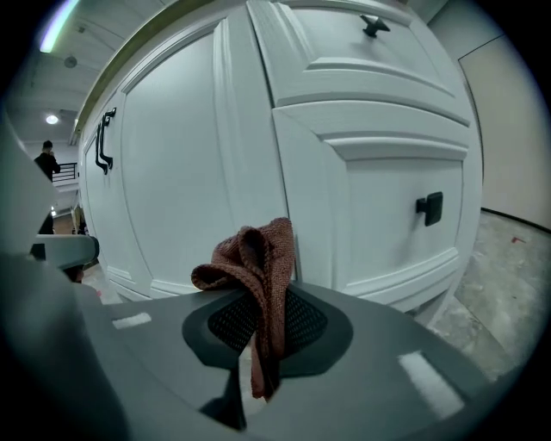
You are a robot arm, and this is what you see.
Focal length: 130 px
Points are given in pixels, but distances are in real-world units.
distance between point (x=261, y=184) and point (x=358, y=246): 0.101 meters
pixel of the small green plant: No small green plant visible
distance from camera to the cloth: 0.078 meters
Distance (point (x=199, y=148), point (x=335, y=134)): 0.117 meters
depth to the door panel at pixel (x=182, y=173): 0.110 meters
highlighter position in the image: Not in this picture
